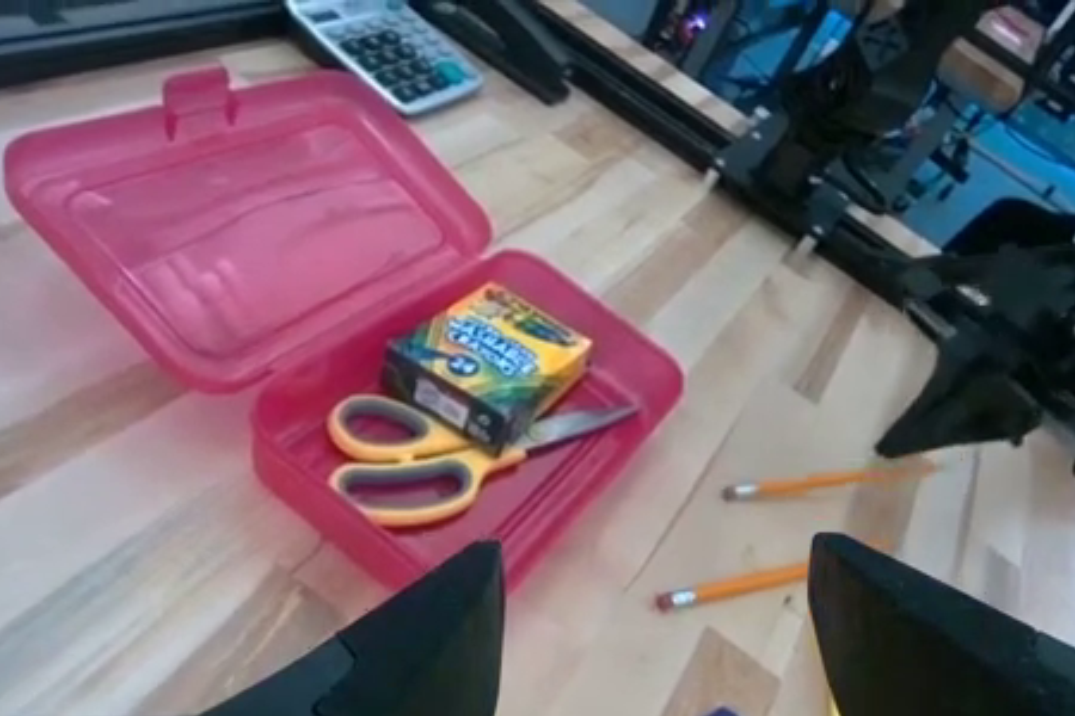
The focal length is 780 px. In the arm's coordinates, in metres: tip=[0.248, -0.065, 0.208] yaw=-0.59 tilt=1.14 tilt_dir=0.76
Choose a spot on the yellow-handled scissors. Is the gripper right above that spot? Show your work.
Yellow-handled scissors: pixel (431, 457)
Spot straight below the gripper: below the picture
Gap right in the picture ≈ 0.005 m
Gap up in the picture ≈ 0.191 m
Picture right, in the arm's axes = (cos(yaw), sin(yaw)) = (cos(-0.59), sin(-0.59)) = (0.831, -0.556)
Picture up, in the arm's axes = (-sin(yaw), cos(yaw)) = (0.556, 0.831)
Move = gap right × picture right + gap up × picture up = 0.005 × (0.831, -0.556) + 0.191 × (0.556, 0.831) = (0.110, 0.156) m
Target = tip + move = (0.248, -0.065) + (0.110, 0.156) = (0.358, 0.091) m
Distance to move = √(0.110² + 0.156²) = 0.191 m
Lined up (within 0.02 m)? 0.191 ≥ 0.02, so no
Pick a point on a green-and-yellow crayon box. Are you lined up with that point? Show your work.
Green-and-yellow crayon box: pixel (490, 361)
Spot straight below the gripper: below the picture
Gap right in the picture ≈ 0.020 m
Gap up in the picture ≈ 0.234 m
Picture right, in the arm's axes = (cos(yaw), sin(yaw)) = (cos(-0.59), sin(-0.59)) = (0.831, -0.556)
Picture up, in the arm's axes = (-sin(yaw), cos(yaw)) = (0.556, 0.831)
Move = gap right × picture right + gap up × picture up = 0.020 × (0.831, -0.556) + 0.234 × (0.556, 0.831) = (0.147, 0.183) m
Target = tip + move = (0.248, -0.065) + (0.147, 0.183) = (0.395, 0.118) m
Distance to move = √(0.147² + 0.183²) = 0.235 m
Lined up (within 0.02 m)? 0.235 ≥ 0.02, so no
